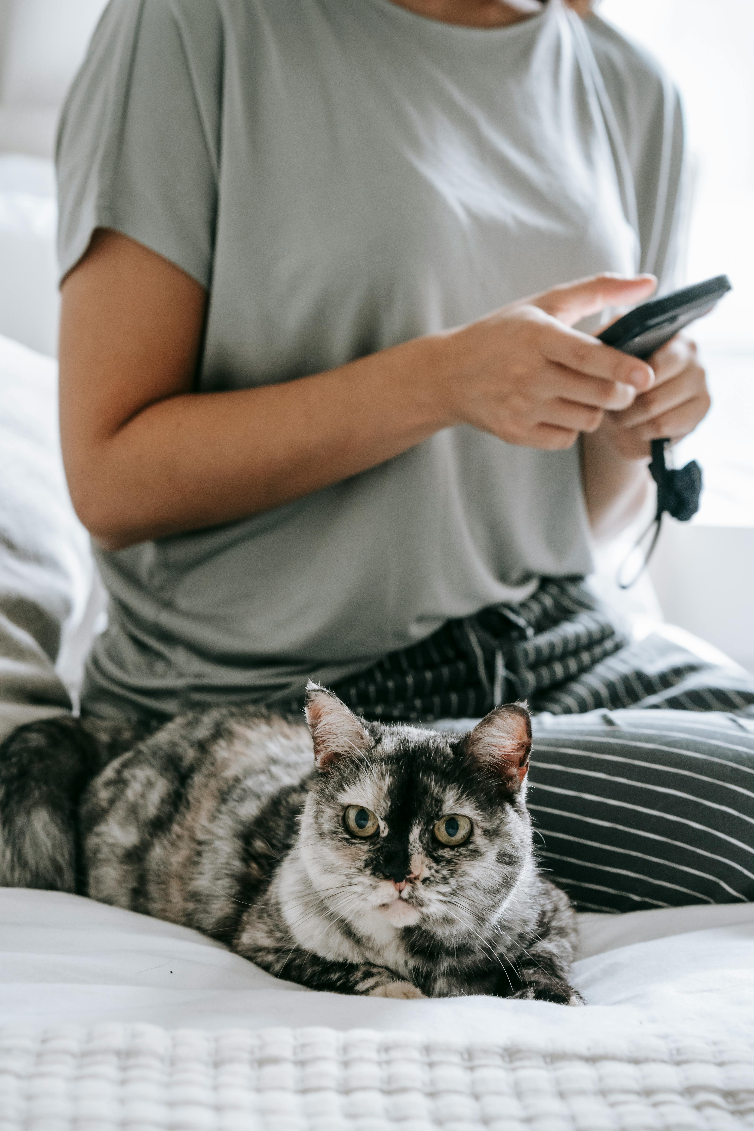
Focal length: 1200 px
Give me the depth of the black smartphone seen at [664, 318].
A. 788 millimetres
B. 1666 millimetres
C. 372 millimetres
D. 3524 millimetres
A
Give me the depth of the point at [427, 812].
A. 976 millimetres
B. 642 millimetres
B
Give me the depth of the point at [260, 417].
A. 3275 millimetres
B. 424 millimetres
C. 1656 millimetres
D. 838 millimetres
D
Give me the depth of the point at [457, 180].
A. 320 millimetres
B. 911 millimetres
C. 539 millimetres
B
